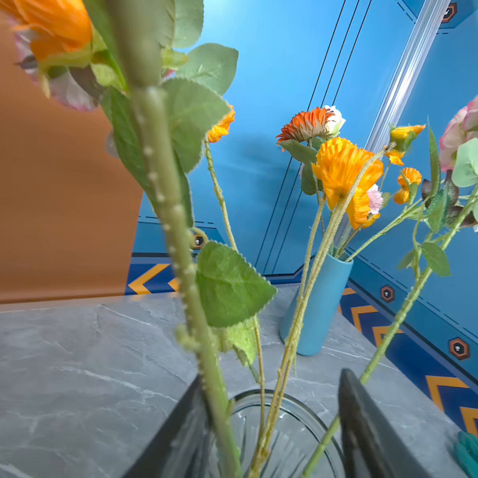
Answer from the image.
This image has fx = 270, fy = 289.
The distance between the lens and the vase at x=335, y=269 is 526 mm.
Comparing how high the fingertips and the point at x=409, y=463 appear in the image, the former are higher.
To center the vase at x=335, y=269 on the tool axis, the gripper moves 121 mm right and 214 mm down.
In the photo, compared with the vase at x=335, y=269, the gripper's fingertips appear lower.
